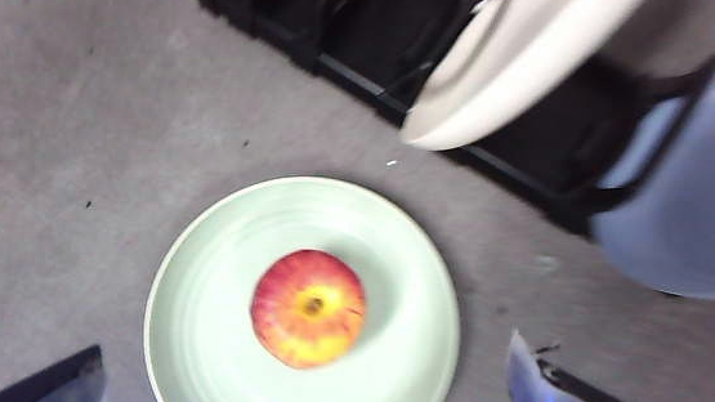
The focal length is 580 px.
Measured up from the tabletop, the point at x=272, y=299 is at 0.069 m.
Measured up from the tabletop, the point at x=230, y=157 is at 0.000 m.
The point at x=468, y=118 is 0.136 m above the tabletop.
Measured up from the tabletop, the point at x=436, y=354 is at 0.016 m.
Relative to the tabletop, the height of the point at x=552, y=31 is 0.176 m.
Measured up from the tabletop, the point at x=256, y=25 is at 0.015 m.
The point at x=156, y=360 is 0.022 m above the tabletop.
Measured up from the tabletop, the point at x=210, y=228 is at 0.020 m.
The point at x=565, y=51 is 0.170 m above the tabletop.
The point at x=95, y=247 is 0.000 m above the tabletop.
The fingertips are 0.258 m off the tabletop.
